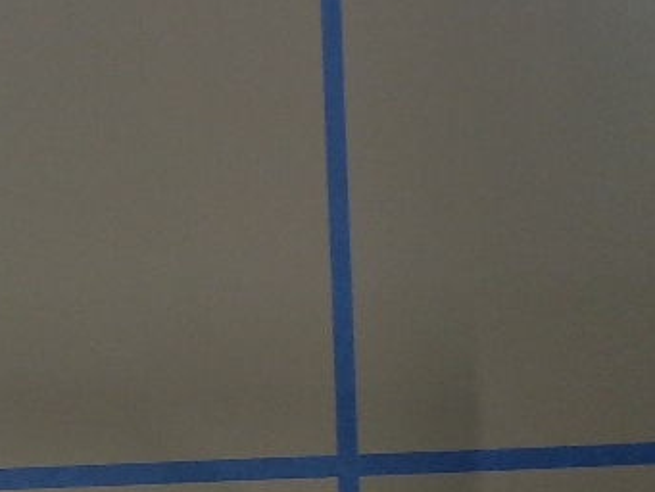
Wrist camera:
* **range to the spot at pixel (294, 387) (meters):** 0.429
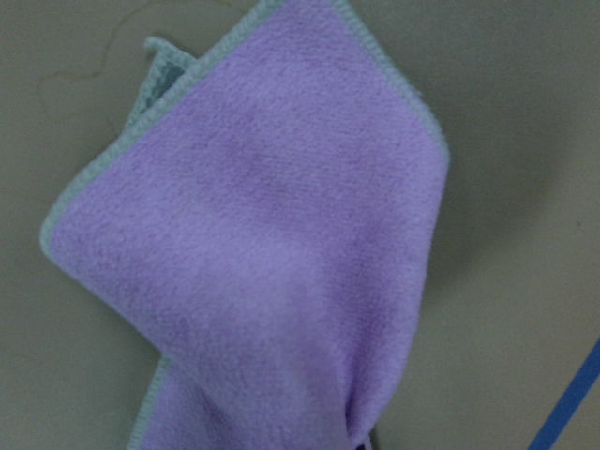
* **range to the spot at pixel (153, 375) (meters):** 0.188
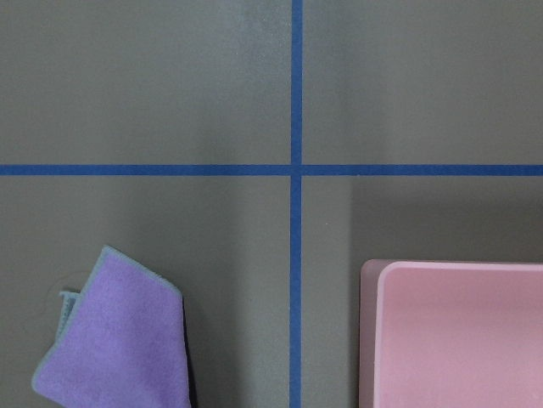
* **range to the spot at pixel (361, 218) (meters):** 0.353
